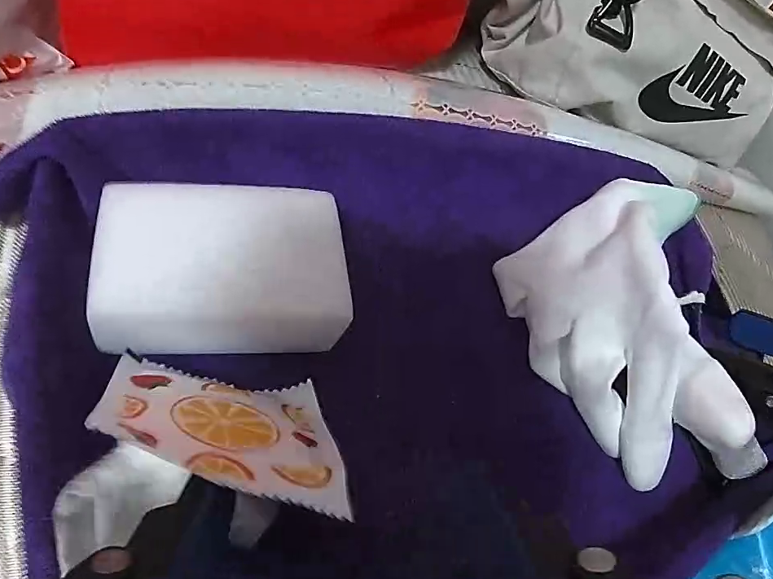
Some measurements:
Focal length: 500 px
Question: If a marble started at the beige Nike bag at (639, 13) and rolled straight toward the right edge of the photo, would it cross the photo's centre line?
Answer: no

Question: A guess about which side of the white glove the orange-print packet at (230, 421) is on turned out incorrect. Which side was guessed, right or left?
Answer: right

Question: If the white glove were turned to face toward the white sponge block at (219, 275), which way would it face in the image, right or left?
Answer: left

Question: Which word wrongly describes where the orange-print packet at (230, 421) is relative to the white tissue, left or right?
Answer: left

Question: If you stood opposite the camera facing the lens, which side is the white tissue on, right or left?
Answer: right

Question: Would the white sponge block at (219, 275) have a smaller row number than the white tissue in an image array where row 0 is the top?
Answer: yes

